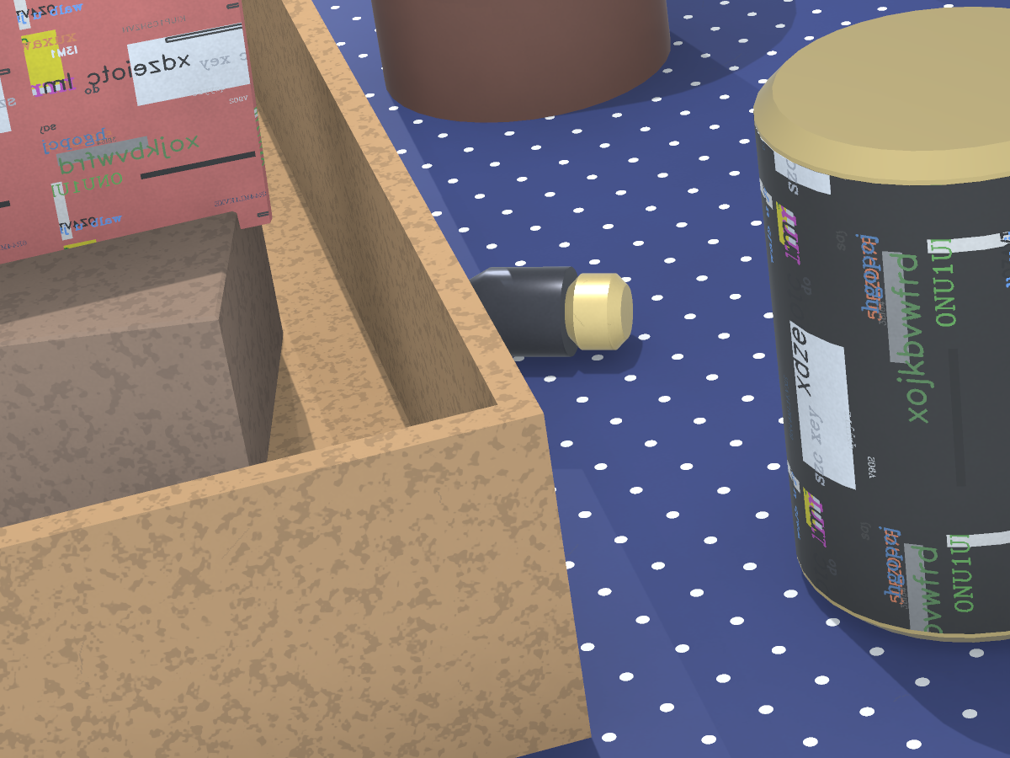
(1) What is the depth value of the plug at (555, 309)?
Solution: about 670 millimeters
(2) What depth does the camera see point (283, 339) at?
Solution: about 705 millimeters
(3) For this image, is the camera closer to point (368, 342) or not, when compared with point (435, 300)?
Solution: no
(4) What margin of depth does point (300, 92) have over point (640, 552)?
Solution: about 116 millimeters
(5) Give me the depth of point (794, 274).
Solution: about 536 millimeters
